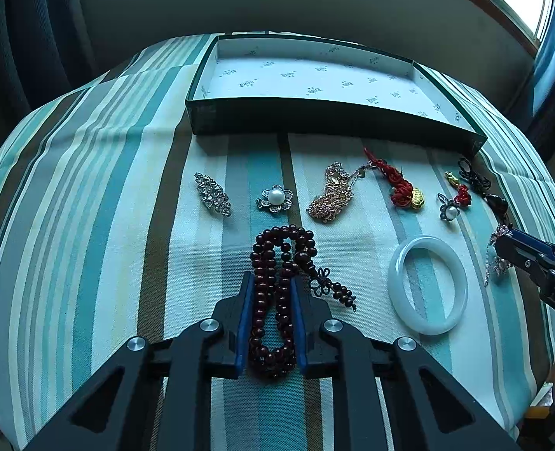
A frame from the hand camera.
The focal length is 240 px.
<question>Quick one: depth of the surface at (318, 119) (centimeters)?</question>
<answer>18.1</answer>
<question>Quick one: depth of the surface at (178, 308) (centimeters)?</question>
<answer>11.9</answer>
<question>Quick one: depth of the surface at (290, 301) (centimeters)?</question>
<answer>11.0</answer>
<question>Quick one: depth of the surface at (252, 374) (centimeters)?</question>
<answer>10.5</answer>
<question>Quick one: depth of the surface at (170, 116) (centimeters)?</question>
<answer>20.1</answer>
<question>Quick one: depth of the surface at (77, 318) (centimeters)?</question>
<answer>10.4</answer>
